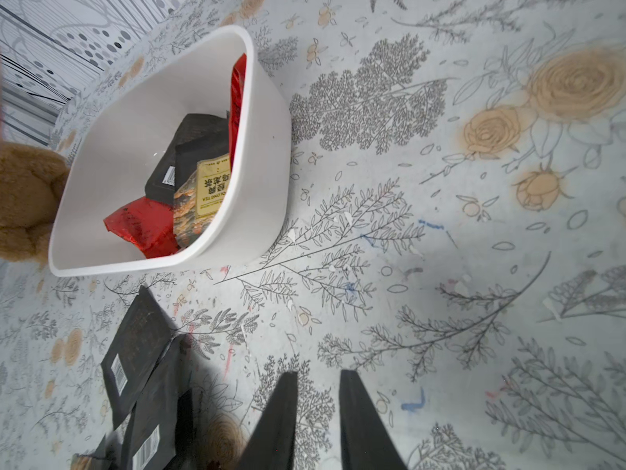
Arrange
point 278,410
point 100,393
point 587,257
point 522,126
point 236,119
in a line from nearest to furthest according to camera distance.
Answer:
point 278,410, point 587,257, point 522,126, point 236,119, point 100,393

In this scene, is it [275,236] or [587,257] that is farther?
[275,236]

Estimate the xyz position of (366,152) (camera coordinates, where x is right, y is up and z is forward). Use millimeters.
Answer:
(37, 54, 182)

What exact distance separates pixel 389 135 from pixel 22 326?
1.901 feet

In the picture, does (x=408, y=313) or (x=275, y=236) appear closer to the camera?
(x=408, y=313)

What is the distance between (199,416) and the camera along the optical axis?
0.648 ft

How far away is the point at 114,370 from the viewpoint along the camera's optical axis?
0.841ft

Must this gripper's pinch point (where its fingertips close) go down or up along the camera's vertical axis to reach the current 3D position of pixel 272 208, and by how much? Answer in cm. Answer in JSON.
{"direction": "up", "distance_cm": 6.7}

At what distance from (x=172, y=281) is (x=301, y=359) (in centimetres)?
15.6

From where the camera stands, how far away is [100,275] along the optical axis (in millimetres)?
327

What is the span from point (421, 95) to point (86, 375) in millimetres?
405

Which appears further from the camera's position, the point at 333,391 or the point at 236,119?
the point at 236,119

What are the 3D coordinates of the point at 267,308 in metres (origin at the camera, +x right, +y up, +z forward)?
(-0.033, -0.049, 0.191)

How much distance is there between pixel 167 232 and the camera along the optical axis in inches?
8.67

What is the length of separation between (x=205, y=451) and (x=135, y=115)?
292mm

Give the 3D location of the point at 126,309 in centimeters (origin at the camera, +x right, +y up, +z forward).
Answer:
(-19.6, -7.3, 28.1)

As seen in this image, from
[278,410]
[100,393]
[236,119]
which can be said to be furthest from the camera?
[100,393]

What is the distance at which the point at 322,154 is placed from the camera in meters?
0.200

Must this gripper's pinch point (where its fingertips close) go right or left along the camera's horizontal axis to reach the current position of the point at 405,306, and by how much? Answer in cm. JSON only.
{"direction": "right", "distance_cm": 4.9}

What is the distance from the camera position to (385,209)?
16.5 cm

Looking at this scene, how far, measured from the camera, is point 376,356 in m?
0.146

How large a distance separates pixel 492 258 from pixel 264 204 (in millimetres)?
130

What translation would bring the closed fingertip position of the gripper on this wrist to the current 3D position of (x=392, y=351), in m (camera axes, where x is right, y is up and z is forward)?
(0.041, -0.009, 0.048)

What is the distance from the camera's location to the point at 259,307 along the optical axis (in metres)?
0.194

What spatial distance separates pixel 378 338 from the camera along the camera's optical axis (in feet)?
0.485

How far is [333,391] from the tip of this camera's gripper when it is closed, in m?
0.068

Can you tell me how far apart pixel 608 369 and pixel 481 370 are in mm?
44
